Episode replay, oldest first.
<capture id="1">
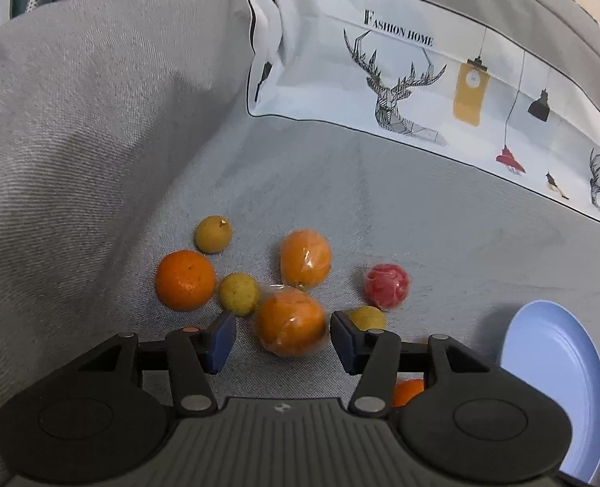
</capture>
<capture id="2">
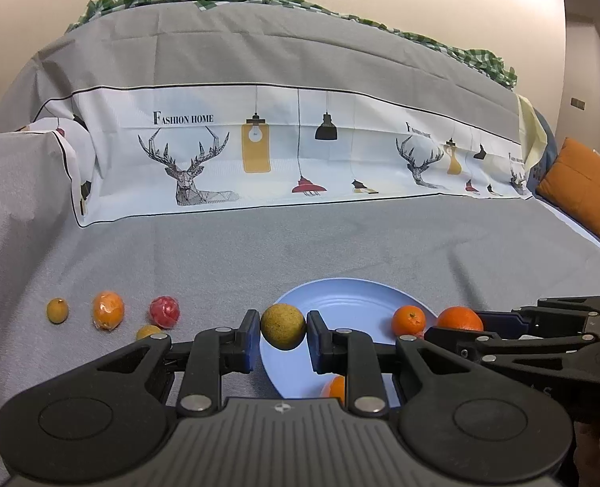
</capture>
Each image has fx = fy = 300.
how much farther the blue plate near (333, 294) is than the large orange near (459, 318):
6.4 inches
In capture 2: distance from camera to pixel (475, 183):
35.3 inches
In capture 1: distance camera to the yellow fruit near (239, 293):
7.0 inches
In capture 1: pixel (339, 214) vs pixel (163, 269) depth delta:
3.8 inches
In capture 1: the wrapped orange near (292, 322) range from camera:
6.0 inches
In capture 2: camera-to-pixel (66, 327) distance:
9.1 inches
